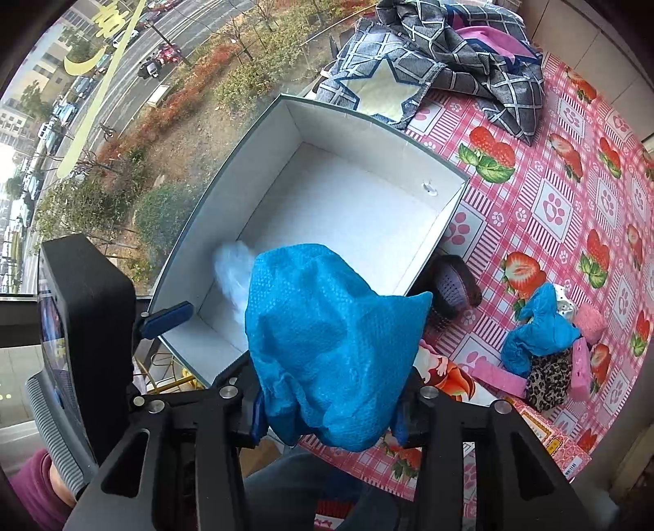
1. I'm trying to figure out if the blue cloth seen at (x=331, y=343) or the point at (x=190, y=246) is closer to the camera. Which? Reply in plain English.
The blue cloth seen at (x=331, y=343) is closer.
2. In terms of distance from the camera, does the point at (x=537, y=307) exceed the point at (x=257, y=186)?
No.
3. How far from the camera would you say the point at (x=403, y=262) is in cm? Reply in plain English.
Roughly 26.9 cm from the viewpoint.
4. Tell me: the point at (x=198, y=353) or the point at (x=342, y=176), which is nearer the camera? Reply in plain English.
It looks like the point at (x=198, y=353) is nearer.
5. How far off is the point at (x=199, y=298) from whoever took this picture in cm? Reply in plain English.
Approximately 29.4 cm.
